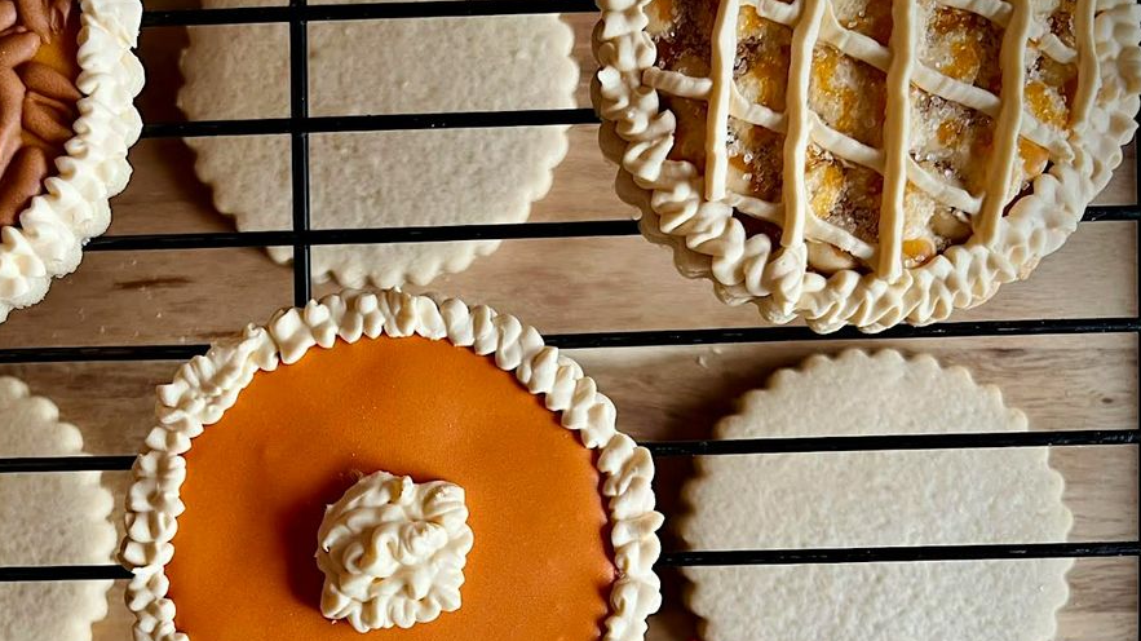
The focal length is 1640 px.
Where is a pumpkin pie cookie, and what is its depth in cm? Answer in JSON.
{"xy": [388, 552], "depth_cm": 22.0}
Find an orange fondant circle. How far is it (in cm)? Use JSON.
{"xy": [284, 582], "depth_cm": 23.2}
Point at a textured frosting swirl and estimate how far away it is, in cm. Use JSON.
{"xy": [393, 551], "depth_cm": 22.0}
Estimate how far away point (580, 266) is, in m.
0.317
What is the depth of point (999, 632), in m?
0.315
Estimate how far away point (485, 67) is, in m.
0.313
